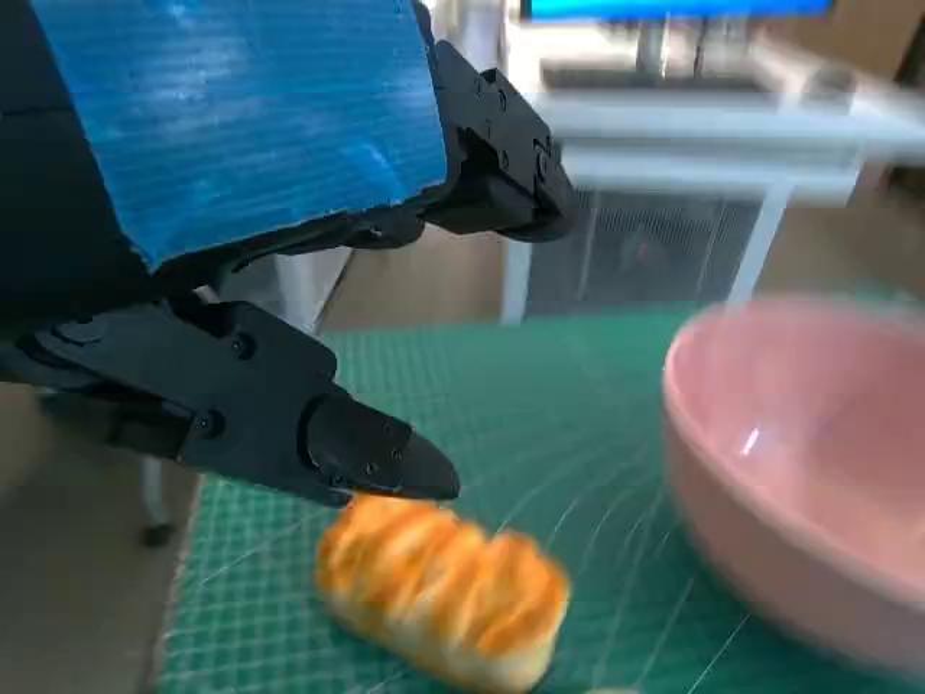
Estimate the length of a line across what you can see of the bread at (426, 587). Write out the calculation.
Real size ≈ 10.3 cm
Endpoints: (317, 550), (559, 634)
Size in pixels = √((559 − 317)² + (634 − 550)²) = 256 px
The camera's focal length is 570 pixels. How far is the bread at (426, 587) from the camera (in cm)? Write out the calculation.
Distance = focal length × real size ÷ size in pixels = 570 × 10.3 ÷ 256 = 22.9 cm
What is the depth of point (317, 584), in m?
0.240
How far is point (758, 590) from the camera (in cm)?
21.8
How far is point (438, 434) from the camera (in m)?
0.351
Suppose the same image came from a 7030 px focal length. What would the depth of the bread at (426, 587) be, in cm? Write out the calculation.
Distance = focal length × real size ÷ size in pixels = 7030 × 10.3 ÷ 256 = 282.8 cm
